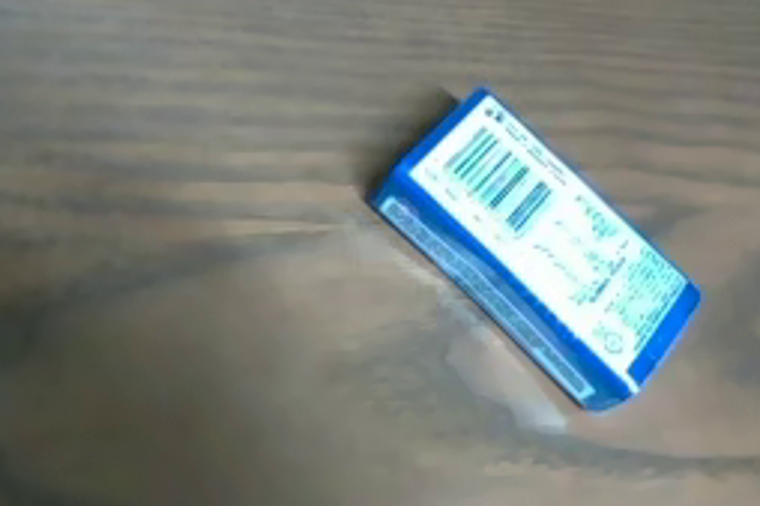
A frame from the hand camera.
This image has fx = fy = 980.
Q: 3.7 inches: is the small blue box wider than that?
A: No
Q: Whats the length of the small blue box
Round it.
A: Roughly 3 inches
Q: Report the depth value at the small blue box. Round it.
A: Roughly 9 inches
